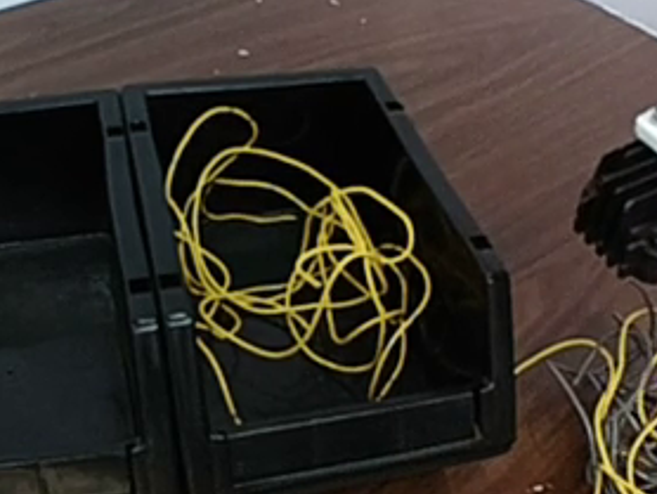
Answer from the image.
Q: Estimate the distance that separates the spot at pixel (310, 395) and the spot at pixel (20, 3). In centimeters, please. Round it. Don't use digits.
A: forty-one centimetres
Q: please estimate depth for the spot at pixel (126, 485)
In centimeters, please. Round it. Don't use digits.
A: twenty-four centimetres
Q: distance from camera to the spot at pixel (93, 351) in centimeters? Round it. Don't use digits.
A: thirty-three centimetres
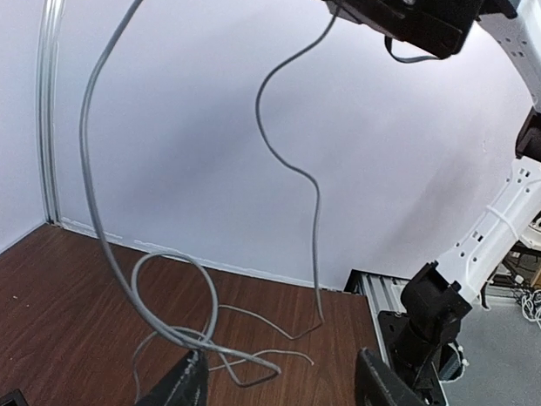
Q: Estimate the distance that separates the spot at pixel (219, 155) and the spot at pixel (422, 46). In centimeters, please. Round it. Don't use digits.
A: forty-one centimetres
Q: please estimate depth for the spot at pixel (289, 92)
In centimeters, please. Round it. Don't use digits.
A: forty-five centimetres
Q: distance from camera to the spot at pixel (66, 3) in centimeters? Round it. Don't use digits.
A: forty-two centimetres
